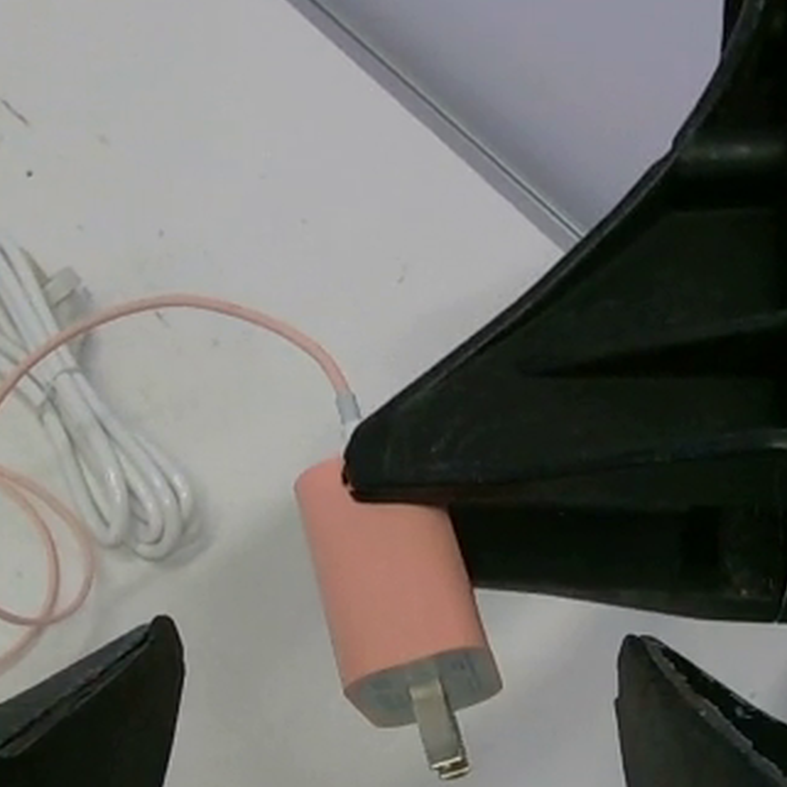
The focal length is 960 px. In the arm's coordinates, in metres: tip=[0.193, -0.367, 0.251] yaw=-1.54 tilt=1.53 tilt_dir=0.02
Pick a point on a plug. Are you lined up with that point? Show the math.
Plug: pixel (415, 660)
Going straight down, the gripper lands at: (366, 695)
Gap right in the picture ≈ 0.006 m
Gap up in the picture ≈ 0.004 m
Picture right, in the arm's axes = (cos(yaw), sin(yaw)) = (cos(-1.54), sin(-1.54)) = (0.031, -1.000)
Picture up, in the arm's axes = (-sin(yaw), cos(yaw)) = (1.000, 0.031)
Move = gap right × picture right + gap up × picture up = 0.006 × (0.031, -1.000) + 0.004 × (1.000, 0.031) = (0.004, -0.006) m
Target = tip + move = (0.193, -0.367) + (0.004, -0.006) = (0.197, -0.373) m
Distance to move = √(0.004² + (-0.006)²) = 0.007 m
Lined up (within 0.02 m)? 0.007 < 0.02, so yes
